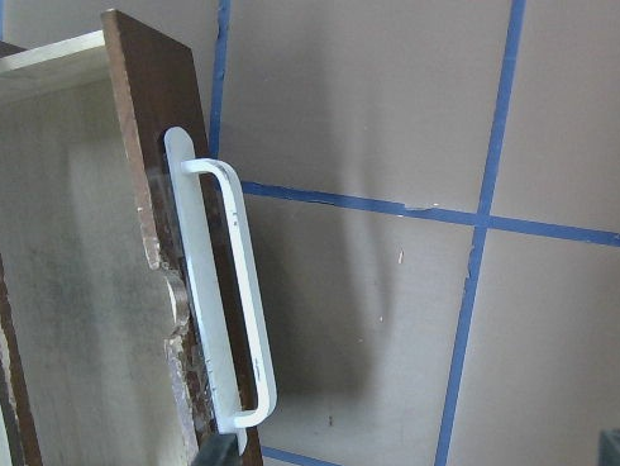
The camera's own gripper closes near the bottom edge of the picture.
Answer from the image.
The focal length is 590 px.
Question: sideways and vertical correction to aim the gripper at the long white bar handle at (185, 167)? [inches] No need to be exact. Tell me briefly.
Answer: 5 inches to the left and 3 inches up, roughly.

Question: Distance from the jaw tips to the long white bar handle at (185, 167) along the approach axis? [inches] No need to be exact. Tell me briefly.
Answer: About 8 inches along the axis.

